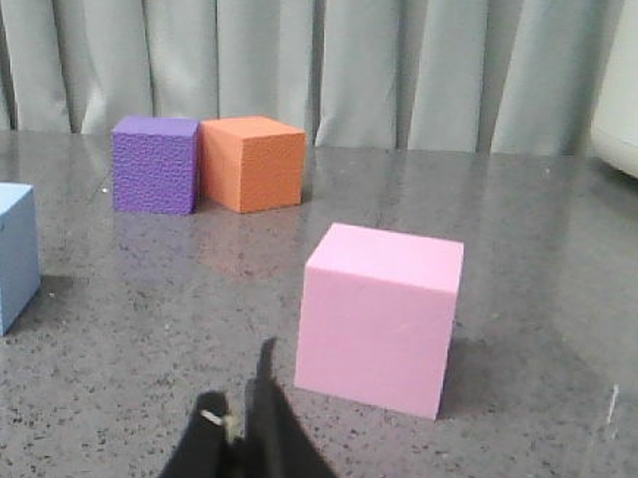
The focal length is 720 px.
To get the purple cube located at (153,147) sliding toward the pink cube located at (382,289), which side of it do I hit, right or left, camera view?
left
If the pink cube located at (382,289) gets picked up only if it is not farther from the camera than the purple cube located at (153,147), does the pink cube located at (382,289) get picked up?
yes
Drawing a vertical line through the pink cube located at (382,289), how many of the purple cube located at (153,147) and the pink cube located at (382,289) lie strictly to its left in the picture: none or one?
one
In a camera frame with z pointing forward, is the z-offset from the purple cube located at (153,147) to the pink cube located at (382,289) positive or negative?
negative
